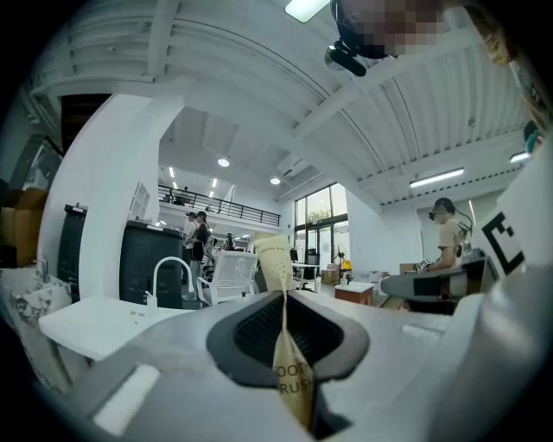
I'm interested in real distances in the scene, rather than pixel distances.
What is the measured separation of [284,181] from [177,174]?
5517mm

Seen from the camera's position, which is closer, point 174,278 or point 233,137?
point 174,278

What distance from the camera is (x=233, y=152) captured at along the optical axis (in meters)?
5.419

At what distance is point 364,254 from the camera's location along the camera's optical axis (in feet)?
12.304

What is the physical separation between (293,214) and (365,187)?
15.124 feet

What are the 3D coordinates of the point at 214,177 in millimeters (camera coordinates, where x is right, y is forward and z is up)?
(-3141, 5872, 2276)

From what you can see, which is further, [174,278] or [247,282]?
[247,282]

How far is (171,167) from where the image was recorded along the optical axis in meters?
4.975

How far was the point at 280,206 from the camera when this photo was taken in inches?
303.83

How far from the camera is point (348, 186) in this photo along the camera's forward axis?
93.24 inches

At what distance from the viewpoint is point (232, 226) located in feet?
20.410

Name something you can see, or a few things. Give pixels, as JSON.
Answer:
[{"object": "packet", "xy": [289, 371]}]

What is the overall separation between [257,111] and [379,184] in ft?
8.316

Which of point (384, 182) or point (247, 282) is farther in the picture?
point (384, 182)

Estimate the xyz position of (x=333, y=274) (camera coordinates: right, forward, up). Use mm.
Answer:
(1841, 4044, -1744)

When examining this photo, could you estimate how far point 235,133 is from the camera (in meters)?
4.560

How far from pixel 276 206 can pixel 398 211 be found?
5882 millimetres

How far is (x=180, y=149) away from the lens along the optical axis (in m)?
4.756
